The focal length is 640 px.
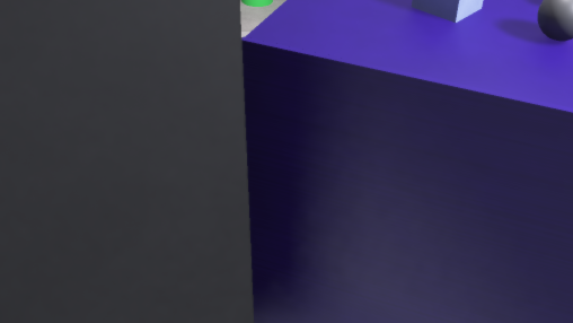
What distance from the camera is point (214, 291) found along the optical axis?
48.4 cm

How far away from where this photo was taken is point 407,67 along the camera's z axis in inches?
17.97

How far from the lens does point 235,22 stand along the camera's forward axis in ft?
1.214

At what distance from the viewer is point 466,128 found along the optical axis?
1.469 feet

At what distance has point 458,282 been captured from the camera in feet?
1.742

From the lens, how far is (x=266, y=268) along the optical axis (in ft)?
2.025

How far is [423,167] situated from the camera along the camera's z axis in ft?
1.579

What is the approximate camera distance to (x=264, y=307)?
25.68 inches
